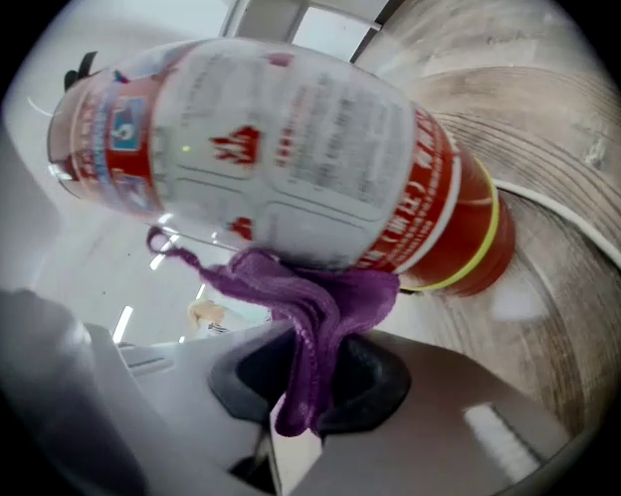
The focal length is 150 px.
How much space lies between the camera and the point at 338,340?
0.079 metres

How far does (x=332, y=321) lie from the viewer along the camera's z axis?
8.3 centimetres

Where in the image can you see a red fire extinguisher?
[290,145]

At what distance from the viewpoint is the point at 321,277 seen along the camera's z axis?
95 mm

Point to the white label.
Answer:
(282, 126)

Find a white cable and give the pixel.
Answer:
[563,215]

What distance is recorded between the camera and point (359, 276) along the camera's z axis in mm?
94

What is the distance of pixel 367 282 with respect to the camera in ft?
0.304

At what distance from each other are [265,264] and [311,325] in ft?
0.148

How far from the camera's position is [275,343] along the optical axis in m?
0.071

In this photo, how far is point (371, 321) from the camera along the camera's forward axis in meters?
0.082

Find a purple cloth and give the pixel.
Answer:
(311, 304)

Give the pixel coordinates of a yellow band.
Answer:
(492, 234)

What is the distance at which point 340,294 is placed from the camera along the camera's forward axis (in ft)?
0.309

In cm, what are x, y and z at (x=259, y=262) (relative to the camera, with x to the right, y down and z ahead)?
(-3.0, 0.9, 8.5)

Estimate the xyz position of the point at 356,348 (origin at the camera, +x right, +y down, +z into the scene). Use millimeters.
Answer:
(24, 53, 69)

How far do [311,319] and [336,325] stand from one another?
0.050 feet
